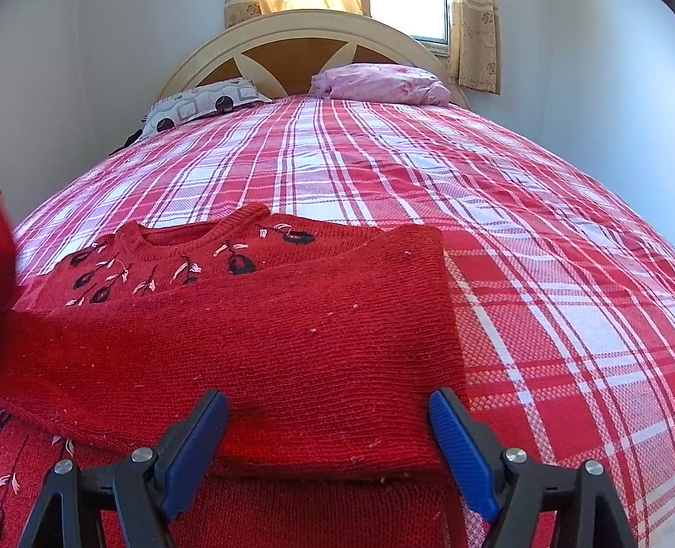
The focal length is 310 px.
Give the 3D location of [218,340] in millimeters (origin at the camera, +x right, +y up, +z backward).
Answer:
(-57, -31, -136)

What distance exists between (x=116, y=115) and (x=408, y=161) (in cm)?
199.4

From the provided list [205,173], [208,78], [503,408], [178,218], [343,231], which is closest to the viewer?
[503,408]

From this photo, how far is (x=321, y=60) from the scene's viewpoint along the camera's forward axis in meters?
1.350

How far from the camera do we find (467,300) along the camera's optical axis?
170 mm

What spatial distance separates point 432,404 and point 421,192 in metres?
0.263

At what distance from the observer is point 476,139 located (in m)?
0.592

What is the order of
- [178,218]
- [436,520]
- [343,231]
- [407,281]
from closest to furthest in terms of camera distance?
[436,520] → [407,281] → [343,231] → [178,218]

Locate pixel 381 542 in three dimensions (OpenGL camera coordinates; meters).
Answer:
(0.016, -0.087, -0.070)

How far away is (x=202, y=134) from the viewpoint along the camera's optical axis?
0.751 m

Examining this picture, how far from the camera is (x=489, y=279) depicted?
18.8cm

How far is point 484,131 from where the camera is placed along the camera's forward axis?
71.9 centimetres

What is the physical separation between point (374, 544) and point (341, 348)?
0.080 meters

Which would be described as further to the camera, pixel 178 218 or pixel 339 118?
pixel 339 118

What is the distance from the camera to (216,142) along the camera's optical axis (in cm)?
60.7

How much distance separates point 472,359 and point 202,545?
143 mm

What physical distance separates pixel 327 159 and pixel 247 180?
0.116 metres

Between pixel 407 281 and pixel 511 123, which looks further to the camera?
pixel 511 123

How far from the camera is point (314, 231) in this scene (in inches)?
9.37

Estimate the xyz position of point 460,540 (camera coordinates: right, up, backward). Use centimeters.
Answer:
(4.5, -9.0, -6.9)

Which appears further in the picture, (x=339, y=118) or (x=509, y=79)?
(x=509, y=79)

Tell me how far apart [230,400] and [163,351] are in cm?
5.0

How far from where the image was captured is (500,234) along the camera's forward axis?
0.243m
